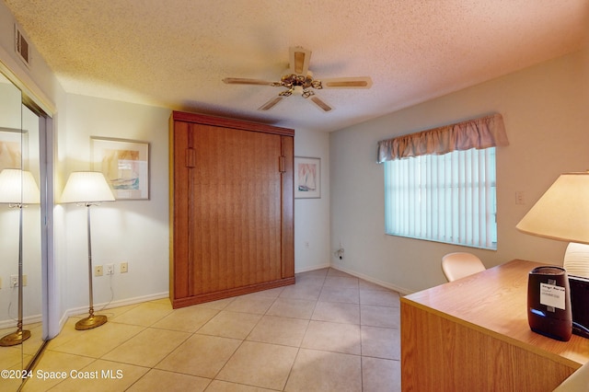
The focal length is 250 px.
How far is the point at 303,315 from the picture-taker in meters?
2.67

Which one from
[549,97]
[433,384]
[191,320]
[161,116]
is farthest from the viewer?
[161,116]

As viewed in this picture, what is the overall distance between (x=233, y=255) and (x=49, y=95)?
2.37 metres

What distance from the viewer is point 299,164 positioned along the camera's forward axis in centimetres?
414

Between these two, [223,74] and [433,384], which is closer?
[433,384]

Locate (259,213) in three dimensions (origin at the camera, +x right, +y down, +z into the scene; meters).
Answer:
(-0.49, 0.23, 3.36)

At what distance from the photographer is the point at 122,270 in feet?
9.52

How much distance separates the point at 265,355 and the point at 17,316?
174cm

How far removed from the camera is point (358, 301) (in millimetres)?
2980

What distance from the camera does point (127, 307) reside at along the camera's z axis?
9.35 ft

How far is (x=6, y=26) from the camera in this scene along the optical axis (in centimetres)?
146

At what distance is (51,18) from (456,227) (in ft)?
12.5

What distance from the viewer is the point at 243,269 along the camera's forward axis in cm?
324

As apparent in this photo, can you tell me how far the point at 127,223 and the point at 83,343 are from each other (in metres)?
1.25

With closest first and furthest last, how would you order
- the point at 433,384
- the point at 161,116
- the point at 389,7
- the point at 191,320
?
the point at 433,384 < the point at 389,7 < the point at 191,320 < the point at 161,116

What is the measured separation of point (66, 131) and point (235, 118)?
1.88 metres

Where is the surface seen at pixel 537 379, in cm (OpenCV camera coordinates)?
(88, 67, 89)

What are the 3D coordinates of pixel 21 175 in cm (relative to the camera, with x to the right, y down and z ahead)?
(-189, -14, 171)

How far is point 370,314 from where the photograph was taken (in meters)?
2.65

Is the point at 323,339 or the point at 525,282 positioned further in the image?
the point at 323,339

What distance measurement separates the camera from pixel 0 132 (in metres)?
1.48

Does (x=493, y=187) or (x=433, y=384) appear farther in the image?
(x=493, y=187)

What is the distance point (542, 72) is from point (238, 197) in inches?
127
